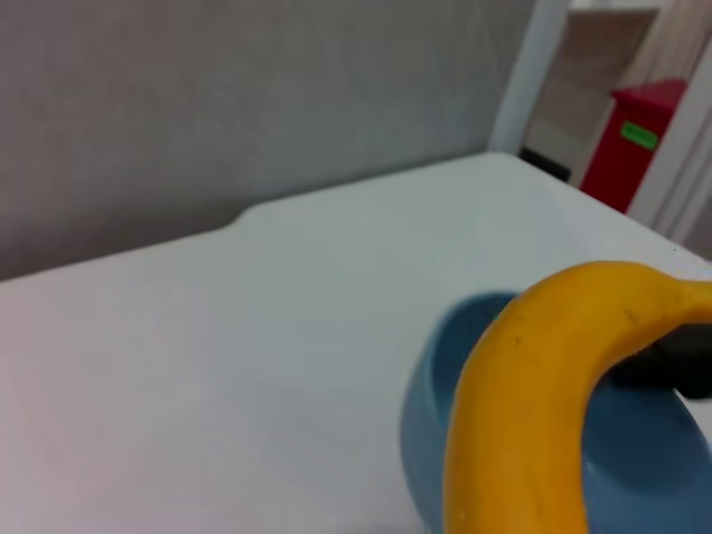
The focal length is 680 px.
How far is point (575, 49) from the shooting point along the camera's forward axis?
2.007 metres

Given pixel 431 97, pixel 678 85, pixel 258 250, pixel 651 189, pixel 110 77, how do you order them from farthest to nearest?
pixel 678 85, pixel 651 189, pixel 431 97, pixel 258 250, pixel 110 77

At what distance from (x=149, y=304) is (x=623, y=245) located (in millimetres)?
485

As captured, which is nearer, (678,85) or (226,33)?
(226,33)

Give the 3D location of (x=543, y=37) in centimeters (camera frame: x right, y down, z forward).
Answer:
(23.8, -28.5, 83.5)

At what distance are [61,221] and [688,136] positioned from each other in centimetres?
136.4

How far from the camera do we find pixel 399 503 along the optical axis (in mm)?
398

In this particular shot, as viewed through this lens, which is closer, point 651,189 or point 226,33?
point 226,33

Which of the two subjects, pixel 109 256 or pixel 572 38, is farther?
pixel 572 38

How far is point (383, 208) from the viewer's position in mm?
705

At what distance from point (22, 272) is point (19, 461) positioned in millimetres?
214

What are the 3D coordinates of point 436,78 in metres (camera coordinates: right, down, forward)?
(0.098, -0.213, 0.756)

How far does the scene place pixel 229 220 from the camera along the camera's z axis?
672 mm

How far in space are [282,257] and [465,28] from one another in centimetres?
34.5

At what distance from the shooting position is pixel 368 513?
1.280ft

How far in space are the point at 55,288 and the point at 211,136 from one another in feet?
0.619

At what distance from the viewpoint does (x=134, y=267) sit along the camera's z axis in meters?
0.551

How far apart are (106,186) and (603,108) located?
6.178ft

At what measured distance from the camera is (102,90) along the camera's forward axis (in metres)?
0.515

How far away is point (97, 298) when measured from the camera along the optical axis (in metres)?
0.510

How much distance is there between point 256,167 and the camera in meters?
0.657

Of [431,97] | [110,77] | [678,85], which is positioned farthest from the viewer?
[678,85]

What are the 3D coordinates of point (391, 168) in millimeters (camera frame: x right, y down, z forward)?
(50, -119, 793)
